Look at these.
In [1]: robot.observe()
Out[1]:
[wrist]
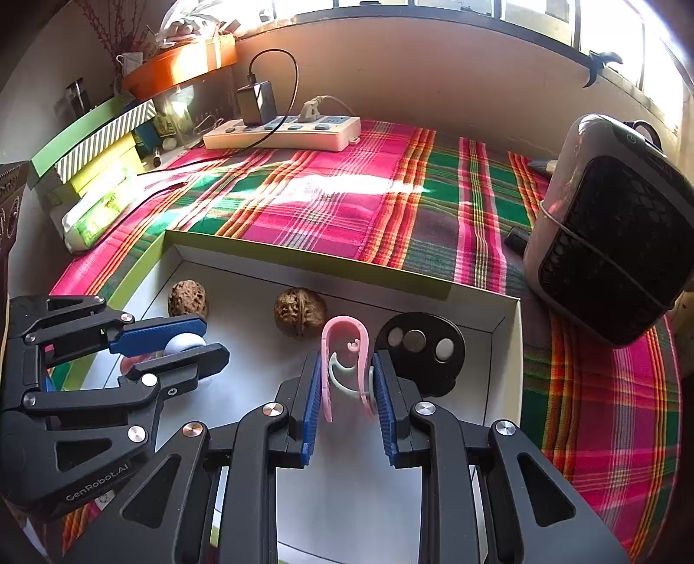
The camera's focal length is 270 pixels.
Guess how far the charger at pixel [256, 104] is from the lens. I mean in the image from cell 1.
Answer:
About 0.30 m
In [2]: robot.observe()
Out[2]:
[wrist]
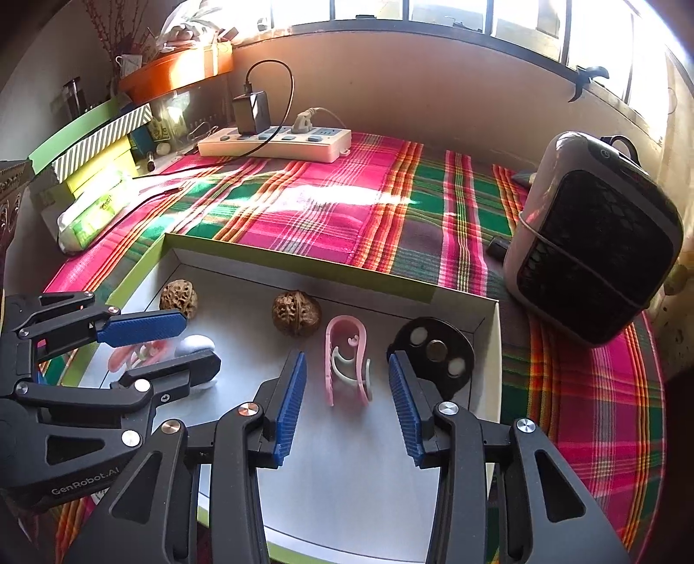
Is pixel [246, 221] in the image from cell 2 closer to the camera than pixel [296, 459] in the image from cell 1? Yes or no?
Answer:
No
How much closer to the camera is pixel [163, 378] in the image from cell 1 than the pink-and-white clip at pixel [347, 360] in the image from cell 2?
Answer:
0.04 m
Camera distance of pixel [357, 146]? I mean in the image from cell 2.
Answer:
About 0.35 m
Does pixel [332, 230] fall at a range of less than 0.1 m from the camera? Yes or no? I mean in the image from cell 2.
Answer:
No
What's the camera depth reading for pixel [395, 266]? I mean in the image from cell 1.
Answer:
About 0.18 m
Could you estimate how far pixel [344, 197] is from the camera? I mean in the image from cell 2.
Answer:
About 0.25 m
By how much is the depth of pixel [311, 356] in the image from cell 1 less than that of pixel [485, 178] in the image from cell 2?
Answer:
0.19 m
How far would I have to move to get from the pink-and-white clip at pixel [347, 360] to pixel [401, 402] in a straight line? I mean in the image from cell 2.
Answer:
About 0.05 m
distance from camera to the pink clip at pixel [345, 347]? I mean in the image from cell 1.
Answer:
About 0.13 m
